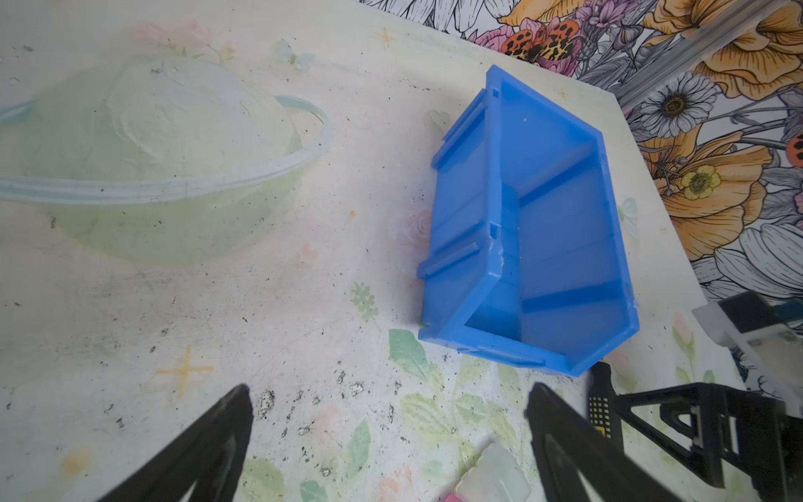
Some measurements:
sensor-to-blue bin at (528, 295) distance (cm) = 32
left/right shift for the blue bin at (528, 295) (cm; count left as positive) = -15
